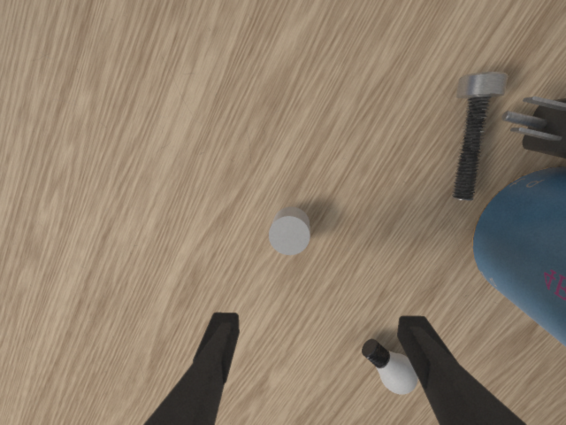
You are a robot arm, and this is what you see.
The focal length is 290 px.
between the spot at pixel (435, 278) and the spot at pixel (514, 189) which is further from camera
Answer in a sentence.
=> It's the spot at pixel (435, 278).
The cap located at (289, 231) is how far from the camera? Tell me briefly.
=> Estimated at 15.1 cm.
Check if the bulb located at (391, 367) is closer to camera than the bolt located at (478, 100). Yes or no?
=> no
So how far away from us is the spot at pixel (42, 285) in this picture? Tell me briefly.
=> Somewhere near 19.6 cm.
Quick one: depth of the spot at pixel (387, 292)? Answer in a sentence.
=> I'd estimate 17.7 cm.
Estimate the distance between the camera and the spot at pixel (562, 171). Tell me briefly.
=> Looks like 13.7 cm.
